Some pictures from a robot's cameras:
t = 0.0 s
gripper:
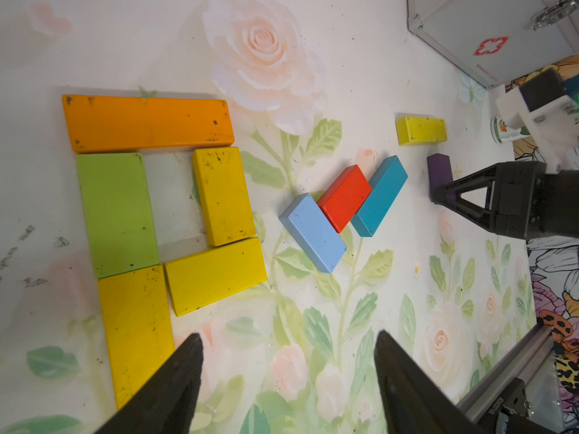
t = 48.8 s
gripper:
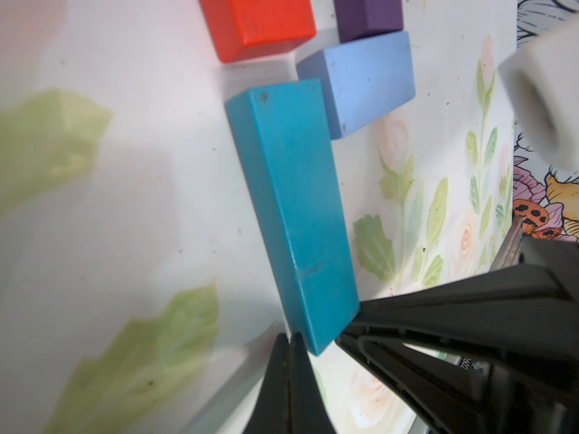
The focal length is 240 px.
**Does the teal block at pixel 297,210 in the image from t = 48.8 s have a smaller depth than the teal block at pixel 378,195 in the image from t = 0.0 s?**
Yes

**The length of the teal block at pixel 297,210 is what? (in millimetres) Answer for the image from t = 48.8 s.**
90 millimetres

